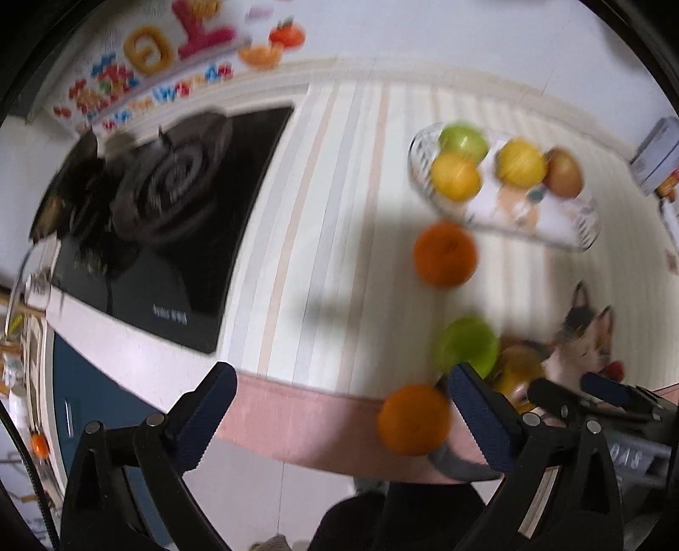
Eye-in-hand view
(1) At what distance from the camera does the spot at (245,76) appear? Answer in a sentence.
Solution: The estimated depth of the spot at (245,76) from the camera is 34.7 centimetres.
(2) The spot at (200,120) — depth? Answer in a sentence.
Solution: The estimated depth of the spot at (200,120) from the camera is 32.3 centimetres.
(3) Give me the range from the camera to the spot at (161,314). Answer in a sentence.
Solution: In this image, the depth of the spot at (161,314) is roughly 28.7 centimetres.
(4) Along the viewing direction, how far away is the spot at (244,236)? Answer in a sentence.
Solution: The distance from the camera to the spot at (244,236) comes out to 29.9 centimetres.
(5) Are the camera and the spot at (333,118) separated by more than 69 centimetres?
Solution: nope
